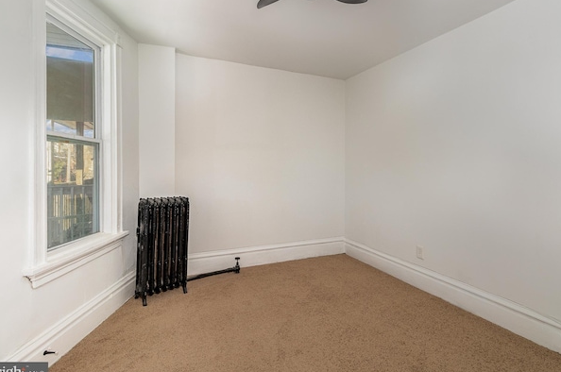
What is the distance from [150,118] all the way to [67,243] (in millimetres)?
1424

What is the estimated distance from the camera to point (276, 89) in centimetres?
340

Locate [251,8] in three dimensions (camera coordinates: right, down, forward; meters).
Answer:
(-0.24, -1.47, 2.06)

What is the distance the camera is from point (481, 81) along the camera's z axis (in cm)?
210

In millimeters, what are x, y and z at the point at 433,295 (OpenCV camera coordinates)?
(1549, 1098, 2503)

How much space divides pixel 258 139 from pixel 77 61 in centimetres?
191

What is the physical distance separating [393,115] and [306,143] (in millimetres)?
1190

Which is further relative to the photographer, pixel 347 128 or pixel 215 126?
pixel 347 128

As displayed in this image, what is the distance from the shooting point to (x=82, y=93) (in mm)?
2069

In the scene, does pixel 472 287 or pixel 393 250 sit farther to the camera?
pixel 393 250

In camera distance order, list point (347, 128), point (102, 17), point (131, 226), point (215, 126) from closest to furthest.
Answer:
point (102, 17) < point (131, 226) < point (215, 126) < point (347, 128)

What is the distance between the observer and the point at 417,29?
2.31 metres

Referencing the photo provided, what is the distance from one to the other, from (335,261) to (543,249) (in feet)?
7.02

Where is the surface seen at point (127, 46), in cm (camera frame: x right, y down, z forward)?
(-151, -138, 249)

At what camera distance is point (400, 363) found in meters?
1.60

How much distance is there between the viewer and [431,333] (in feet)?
6.22

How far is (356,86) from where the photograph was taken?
355cm

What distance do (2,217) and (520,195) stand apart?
3.36 metres

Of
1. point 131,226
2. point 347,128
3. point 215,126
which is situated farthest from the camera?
point 347,128

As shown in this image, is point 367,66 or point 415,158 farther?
point 367,66

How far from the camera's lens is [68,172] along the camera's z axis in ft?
6.34

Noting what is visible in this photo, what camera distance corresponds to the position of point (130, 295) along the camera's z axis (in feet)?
8.26

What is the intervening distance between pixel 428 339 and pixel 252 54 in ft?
10.5
